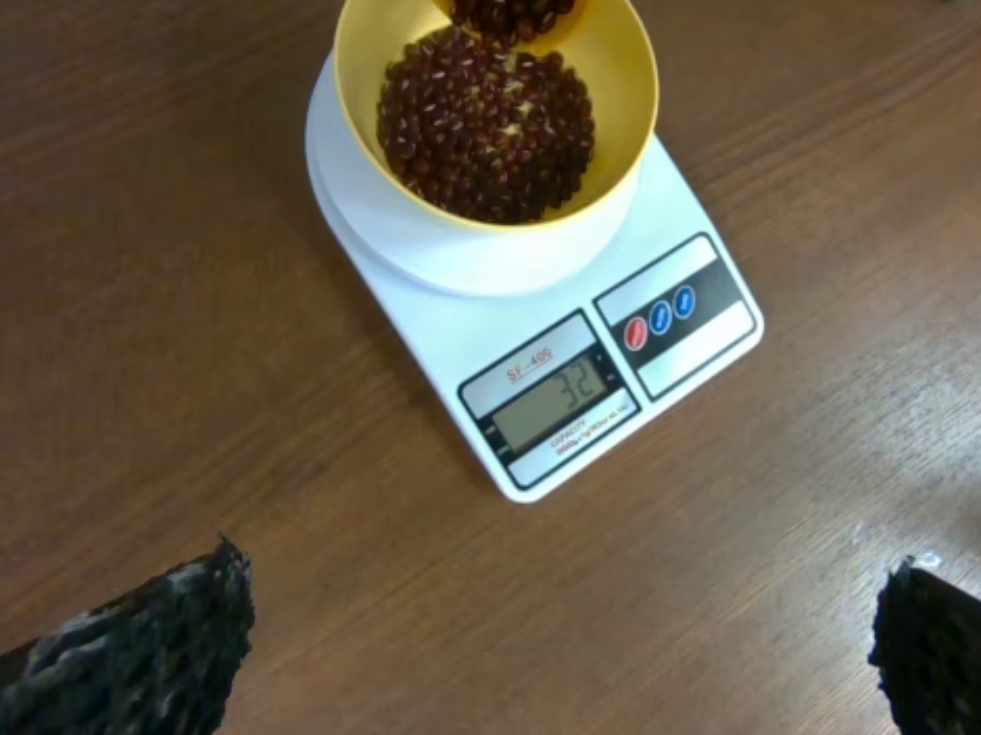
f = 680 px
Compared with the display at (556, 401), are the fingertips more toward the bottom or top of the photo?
The fingertips are nearer the bottom of the photo than the display at (556, 401).
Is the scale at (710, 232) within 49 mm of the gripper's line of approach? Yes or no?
No
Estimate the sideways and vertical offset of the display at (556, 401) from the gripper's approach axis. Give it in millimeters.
The gripper should go 9 mm to the left and 80 mm down.
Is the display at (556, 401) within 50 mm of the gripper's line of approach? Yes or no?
No
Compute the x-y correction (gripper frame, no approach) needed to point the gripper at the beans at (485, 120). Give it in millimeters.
In gripper coordinates, pointing the fingers straight at the beans at (485, 120) calls for a shift of 37 mm to the left and 38 mm up.
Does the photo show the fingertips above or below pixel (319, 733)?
The fingertips appear above pixel (319, 733) in the photo.
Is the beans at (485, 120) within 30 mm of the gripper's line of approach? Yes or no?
No
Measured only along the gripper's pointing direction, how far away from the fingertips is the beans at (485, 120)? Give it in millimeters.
That'd be 225 mm.
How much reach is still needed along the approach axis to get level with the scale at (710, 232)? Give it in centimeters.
25.3 cm or so.
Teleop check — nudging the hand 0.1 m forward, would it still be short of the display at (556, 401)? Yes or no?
Yes
